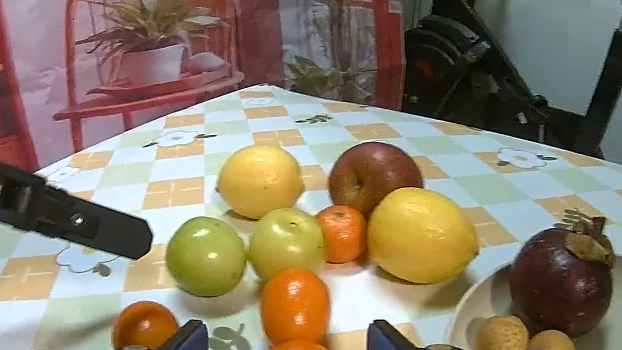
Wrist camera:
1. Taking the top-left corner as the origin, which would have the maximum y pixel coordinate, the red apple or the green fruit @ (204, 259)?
the green fruit
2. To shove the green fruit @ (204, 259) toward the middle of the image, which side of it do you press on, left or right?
left
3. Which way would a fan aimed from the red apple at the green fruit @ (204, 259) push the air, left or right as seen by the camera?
left
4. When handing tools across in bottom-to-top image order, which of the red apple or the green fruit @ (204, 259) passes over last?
the red apple
